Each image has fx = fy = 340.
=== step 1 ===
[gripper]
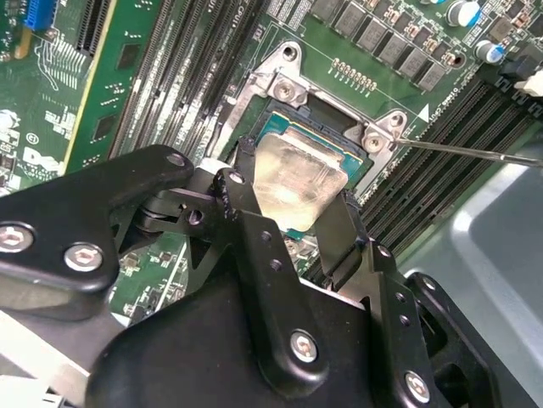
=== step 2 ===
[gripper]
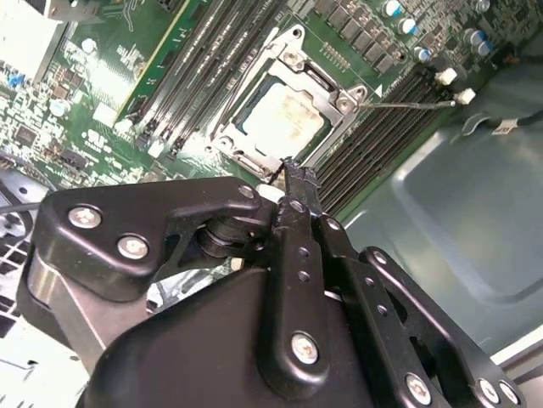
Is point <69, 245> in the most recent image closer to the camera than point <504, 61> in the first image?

yep

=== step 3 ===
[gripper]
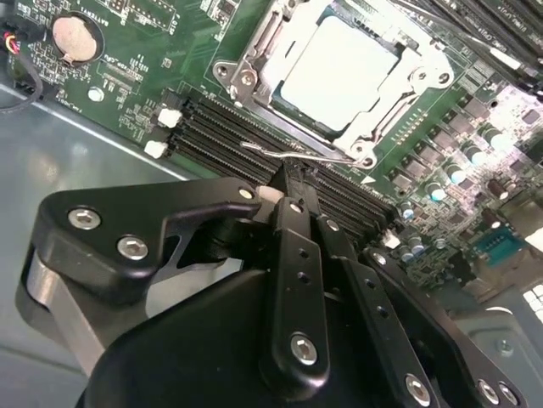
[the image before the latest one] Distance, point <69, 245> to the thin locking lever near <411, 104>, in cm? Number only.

22.0

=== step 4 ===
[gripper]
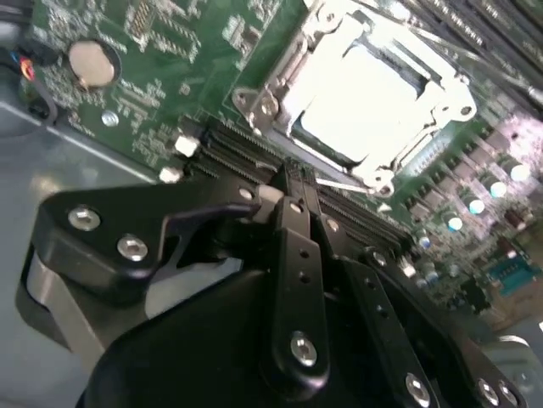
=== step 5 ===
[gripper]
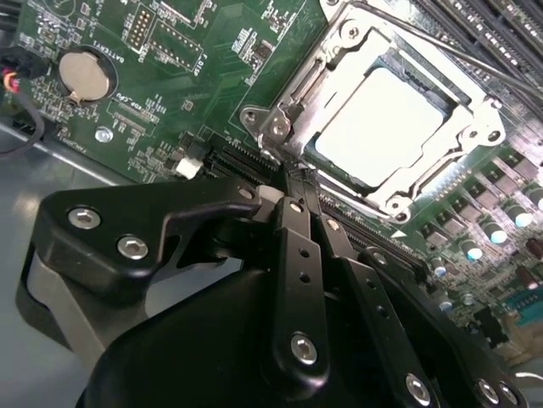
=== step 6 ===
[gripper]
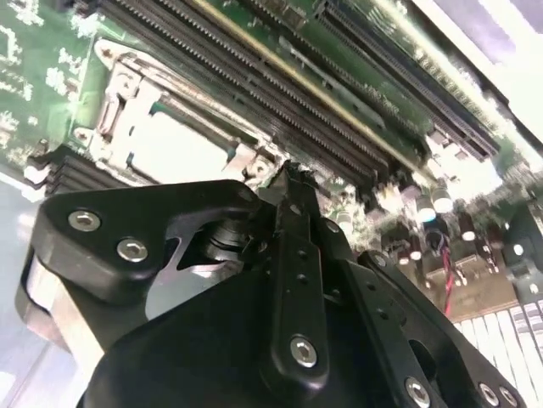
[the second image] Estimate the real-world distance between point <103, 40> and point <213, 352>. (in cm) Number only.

20.4

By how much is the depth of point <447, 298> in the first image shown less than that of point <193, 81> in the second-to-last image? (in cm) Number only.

3.2

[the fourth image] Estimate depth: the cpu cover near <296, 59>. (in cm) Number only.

14.7

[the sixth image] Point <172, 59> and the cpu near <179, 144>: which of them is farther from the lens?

cpu near <179, 144>

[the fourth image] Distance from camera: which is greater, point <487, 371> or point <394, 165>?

point <394, 165>

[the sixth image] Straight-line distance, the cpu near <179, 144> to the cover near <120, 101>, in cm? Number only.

3.1

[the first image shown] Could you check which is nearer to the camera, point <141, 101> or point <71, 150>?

point <71, 150>

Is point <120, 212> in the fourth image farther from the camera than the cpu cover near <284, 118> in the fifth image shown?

nope

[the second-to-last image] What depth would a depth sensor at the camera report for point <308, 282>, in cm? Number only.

8.2

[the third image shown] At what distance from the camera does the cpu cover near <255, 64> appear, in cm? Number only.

15.9

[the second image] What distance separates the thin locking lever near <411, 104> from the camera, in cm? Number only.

22.3

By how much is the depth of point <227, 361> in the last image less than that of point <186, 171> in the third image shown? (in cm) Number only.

13.9

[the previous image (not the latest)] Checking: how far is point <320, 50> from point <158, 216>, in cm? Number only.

9.0

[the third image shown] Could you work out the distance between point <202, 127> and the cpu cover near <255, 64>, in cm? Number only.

4.5

